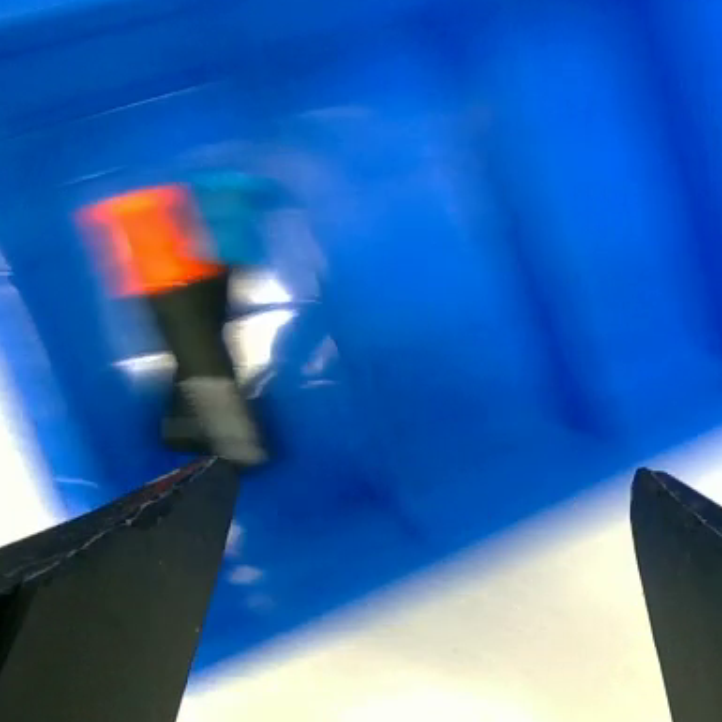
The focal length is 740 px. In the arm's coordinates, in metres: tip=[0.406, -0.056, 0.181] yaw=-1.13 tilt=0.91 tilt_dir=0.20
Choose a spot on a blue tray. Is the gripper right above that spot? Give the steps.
Blue tray: pixel (621, 186)
Going straight down, the gripper lands at: (331, 435)
Error right in the picture ≈ 0.128 m
Error up in the picture ≈ 0.112 m
Picture right, in the arm's axes = (cos(yaw), sin(yaw)) = (cos(-1.13), sin(-1.13)) = (0.427, -0.904)
Picture up, in the arm's axes = (-sin(yaw), cos(yaw)) = (0.904, 0.427)
Move = error right × picture right + error up × picture up = 0.128 × (0.427, -0.904) + 0.112 × (0.904, 0.427) = (0.156, -0.068) m
New position = tip + move = (0.406, -0.056) + (0.156, -0.068) = (0.562, -0.124) m
Distance to move = √(0.156² + (-0.068)²) = 0.170 m
Lined up (within 0.02 m)? 0.170 ≥ 0.02, so no
